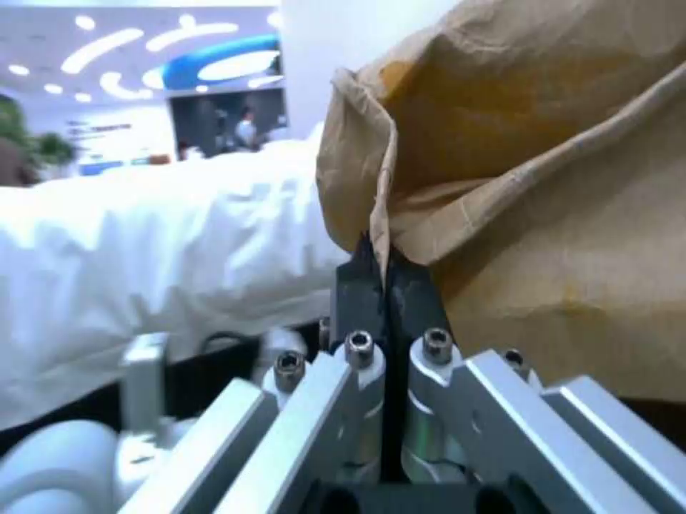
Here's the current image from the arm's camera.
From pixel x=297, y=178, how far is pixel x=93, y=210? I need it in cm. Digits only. 29.6
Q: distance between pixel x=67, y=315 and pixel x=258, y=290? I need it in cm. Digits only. 25.6
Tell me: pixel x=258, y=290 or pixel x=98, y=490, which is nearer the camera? pixel x=98, y=490
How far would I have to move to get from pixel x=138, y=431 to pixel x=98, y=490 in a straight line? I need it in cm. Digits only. 3.6
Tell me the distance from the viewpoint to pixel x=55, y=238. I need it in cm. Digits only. 47.2
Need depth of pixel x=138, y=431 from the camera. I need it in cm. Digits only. 27.4
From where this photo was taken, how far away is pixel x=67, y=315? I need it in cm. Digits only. 47.2
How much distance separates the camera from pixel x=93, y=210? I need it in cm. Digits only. 49.2
